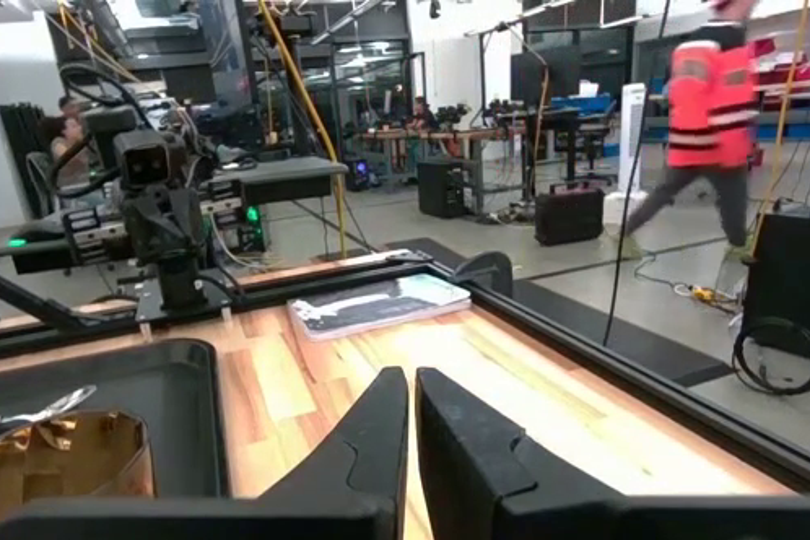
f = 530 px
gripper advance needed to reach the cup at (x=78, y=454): 12.1 cm
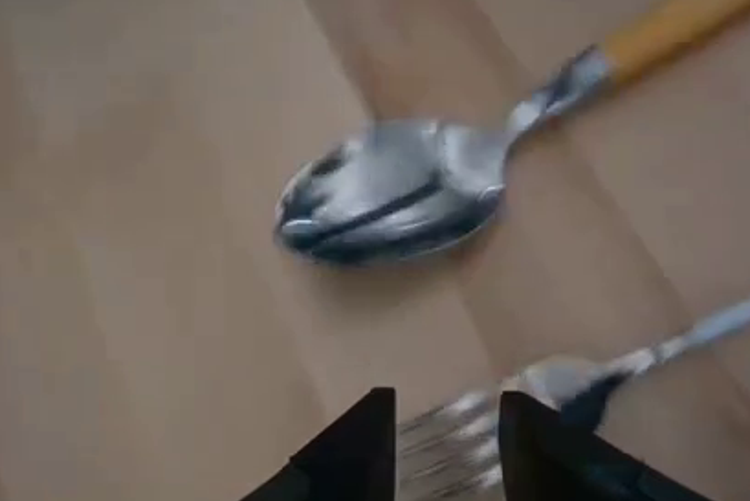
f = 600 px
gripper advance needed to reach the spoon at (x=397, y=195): 4.7 cm
